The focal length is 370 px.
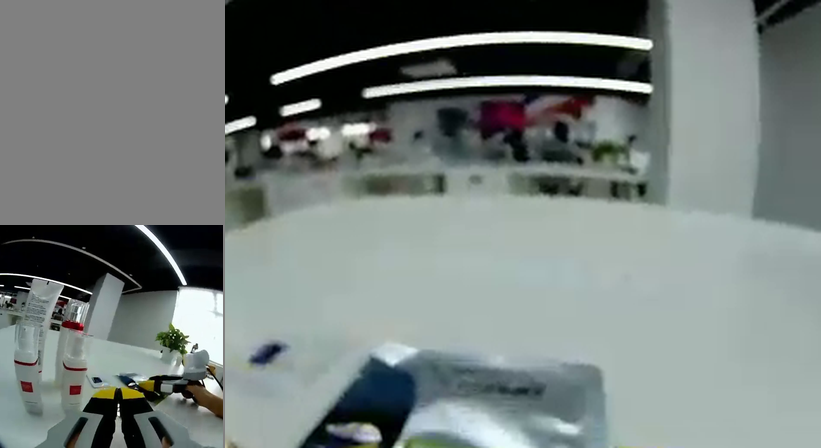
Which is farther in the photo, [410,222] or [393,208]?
[393,208]

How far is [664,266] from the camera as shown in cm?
35.6

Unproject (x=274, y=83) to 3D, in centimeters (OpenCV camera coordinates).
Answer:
(-302.1, -193.8, 362.4)

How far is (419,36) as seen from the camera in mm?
3872

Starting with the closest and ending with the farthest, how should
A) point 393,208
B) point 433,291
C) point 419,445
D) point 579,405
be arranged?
1. point 419,445
2. point 579,405
3. point 433,291
4. point 393,208

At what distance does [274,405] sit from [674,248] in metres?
0.443

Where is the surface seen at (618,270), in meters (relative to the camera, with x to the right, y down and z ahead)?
(0.090, 0.042, 0.338)

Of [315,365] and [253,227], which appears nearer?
[315,365]

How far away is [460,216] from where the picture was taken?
1.952 ft

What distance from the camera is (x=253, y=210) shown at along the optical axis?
2477 millimetres

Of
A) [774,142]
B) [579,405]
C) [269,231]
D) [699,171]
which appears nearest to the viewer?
[579,405]

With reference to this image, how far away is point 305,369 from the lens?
0.163 m

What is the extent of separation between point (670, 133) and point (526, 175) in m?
1.023

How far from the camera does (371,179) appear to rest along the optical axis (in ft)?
8.276

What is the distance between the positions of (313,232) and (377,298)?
335mm

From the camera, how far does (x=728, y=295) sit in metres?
0.286

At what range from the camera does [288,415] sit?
0.125 m

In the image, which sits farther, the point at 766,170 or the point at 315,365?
the point at 766,170

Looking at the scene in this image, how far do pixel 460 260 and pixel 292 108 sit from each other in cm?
469.5

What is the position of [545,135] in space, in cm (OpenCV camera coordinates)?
(26.8, -104.7, 425.7)

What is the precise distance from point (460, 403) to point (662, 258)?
0.312 metres

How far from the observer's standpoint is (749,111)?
7.133ft

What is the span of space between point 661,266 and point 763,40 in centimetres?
370.2
